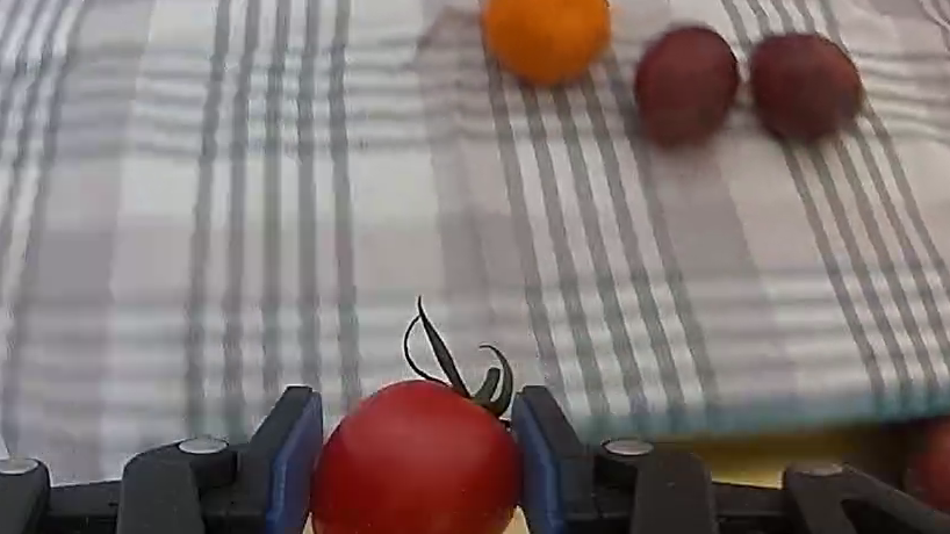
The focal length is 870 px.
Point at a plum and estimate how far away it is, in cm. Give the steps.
Pixel: (682, 80)
Edge pixels: (678, 27), (695, 144)
Apparent size = sqrt((695 - 678)^2 + (144 - 27)^2) = 118 px
Actual size ≈ 3.8 cm
Depth = focal length * actual size / apparent size = 870 * 3.8 / 118 = 28.0 cm
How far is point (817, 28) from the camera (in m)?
0.32
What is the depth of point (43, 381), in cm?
22.4
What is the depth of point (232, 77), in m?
0.29
